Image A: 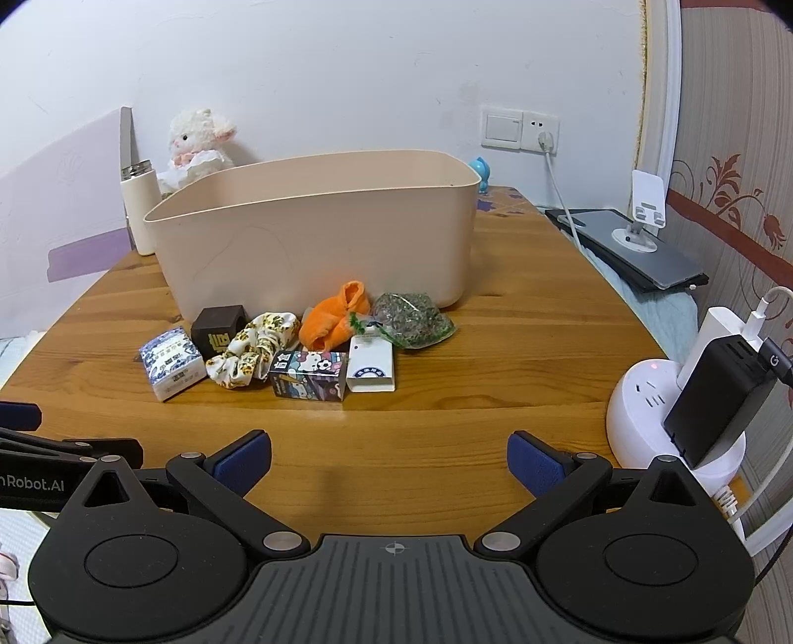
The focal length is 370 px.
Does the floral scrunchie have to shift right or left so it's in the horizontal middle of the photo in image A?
right
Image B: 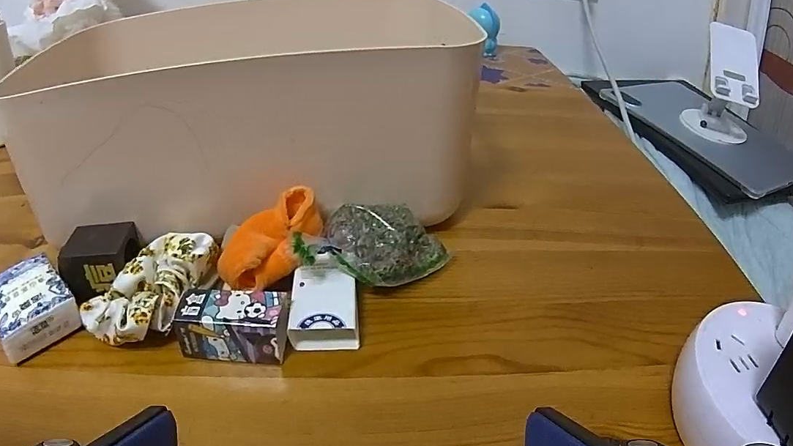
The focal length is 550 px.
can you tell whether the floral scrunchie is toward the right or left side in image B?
left
